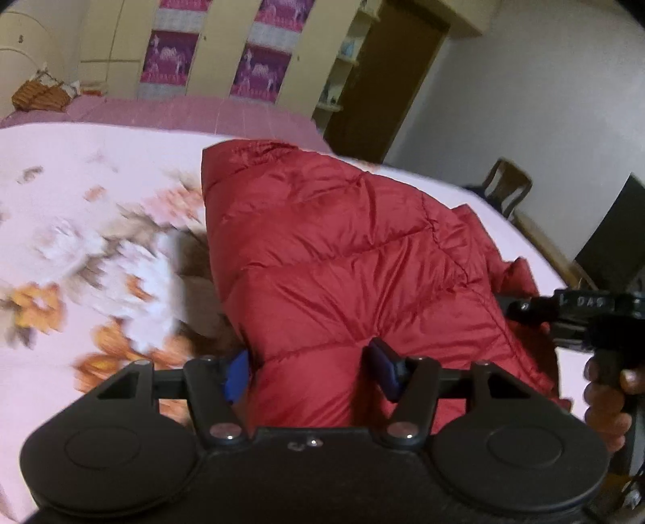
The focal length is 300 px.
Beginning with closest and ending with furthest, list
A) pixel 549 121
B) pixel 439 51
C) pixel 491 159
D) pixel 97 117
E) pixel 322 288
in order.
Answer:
pixel 322 288, pixel 97 117, pixel 549 121, pixel 491 159, pixel 439 51

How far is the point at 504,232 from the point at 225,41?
2.152 metres

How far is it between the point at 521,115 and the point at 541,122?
20.5cm

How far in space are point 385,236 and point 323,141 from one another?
5.052 feet

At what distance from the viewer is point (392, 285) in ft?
0.518

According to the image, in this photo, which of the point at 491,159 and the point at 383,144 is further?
the point at 383,144

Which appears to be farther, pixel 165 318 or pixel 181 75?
pixel 181 75

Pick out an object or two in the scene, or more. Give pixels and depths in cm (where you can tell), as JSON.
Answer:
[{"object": "red quilted jacket", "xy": [343, 258]}, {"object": "cream wardrobe", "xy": [218, 48], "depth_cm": 165.3}, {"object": "bed", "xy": [101, 169], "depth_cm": 31.4}]

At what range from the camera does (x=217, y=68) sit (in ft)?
5.799

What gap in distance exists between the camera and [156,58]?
1.533 m

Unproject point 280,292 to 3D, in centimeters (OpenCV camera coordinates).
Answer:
(-1.7, 0.9, 14.0)

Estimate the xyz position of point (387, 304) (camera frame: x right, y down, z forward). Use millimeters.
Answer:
(37, 17, 153)

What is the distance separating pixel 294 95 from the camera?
2.104m

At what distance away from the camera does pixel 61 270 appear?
7.78 inches

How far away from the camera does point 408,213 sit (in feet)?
0.607

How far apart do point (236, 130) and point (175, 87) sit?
1.089 m

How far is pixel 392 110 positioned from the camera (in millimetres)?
2778

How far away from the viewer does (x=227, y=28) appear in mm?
1550
